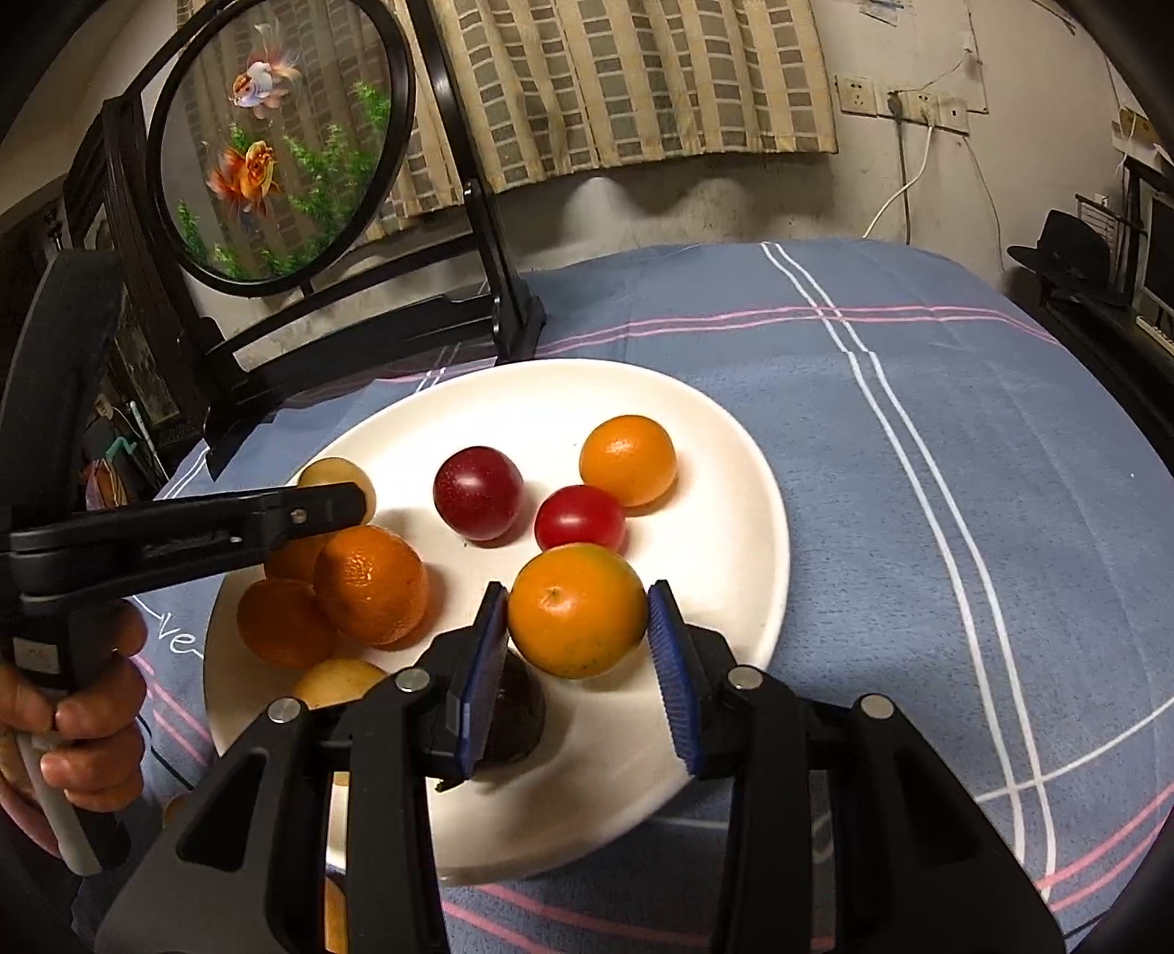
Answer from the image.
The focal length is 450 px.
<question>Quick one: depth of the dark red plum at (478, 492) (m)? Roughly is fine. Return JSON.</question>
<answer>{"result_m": 0.18}</answer>
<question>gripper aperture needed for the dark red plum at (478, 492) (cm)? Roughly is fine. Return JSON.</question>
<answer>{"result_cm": 4}</answer>
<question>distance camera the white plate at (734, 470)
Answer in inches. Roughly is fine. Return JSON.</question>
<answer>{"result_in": 6}</answer>
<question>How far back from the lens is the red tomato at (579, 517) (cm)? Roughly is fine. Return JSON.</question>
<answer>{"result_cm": 16}</answer>
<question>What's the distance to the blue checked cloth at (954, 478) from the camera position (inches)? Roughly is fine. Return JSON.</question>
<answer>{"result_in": 6}</answer>
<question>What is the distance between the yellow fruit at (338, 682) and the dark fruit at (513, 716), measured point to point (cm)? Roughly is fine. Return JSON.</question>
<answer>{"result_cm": 6}</answer>
